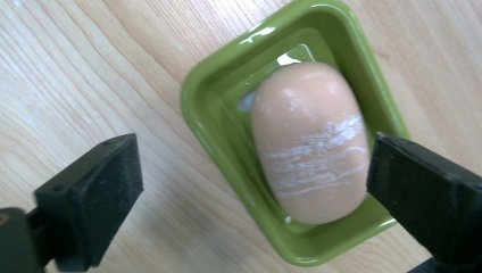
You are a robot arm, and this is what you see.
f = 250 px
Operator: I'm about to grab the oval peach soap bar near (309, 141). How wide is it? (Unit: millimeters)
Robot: 54 mm
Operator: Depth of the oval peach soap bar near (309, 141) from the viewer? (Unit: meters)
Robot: 0.118 m
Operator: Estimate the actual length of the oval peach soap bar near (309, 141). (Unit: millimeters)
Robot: 83 mm
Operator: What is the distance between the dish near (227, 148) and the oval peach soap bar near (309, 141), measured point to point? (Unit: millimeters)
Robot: 41 mm
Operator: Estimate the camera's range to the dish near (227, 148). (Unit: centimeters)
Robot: 12.7 cm
